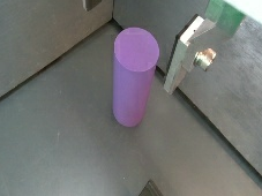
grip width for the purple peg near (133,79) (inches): 1.8
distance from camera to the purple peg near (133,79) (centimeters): 19.2
